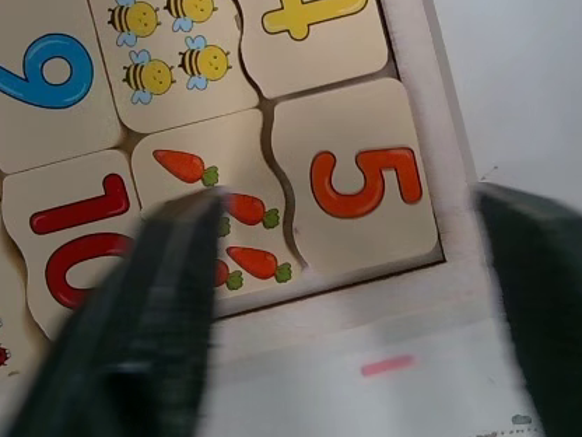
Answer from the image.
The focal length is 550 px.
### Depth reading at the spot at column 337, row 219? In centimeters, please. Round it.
11 cm

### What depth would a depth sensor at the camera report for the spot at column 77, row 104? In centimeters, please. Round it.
11 cm

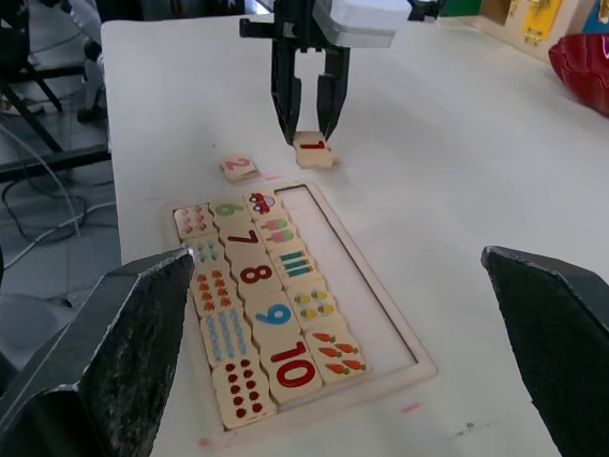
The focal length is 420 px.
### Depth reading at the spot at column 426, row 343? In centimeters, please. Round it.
25 cm

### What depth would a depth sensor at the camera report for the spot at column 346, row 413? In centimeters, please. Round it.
22 cm

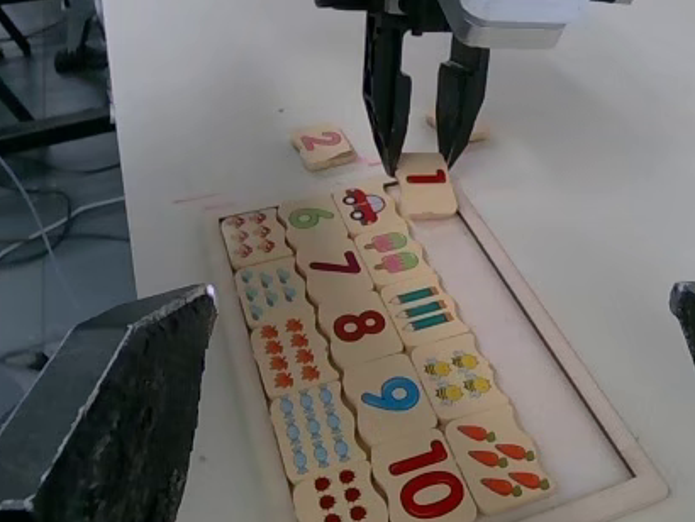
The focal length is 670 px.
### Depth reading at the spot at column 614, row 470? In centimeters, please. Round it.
22 cm

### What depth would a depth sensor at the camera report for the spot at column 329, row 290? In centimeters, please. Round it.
29 cm

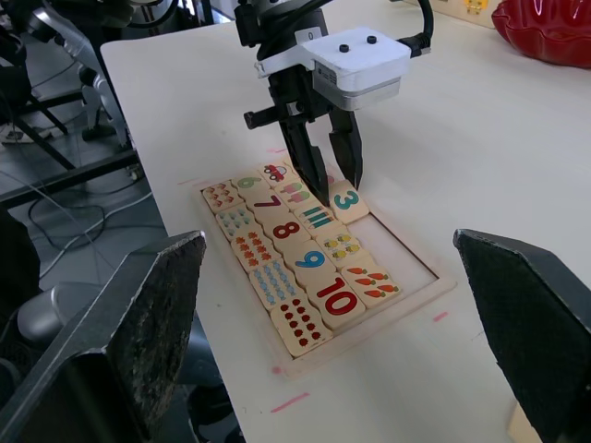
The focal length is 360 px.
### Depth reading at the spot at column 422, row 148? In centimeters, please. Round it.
35 cm

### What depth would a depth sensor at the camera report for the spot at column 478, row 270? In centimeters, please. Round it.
9 cm

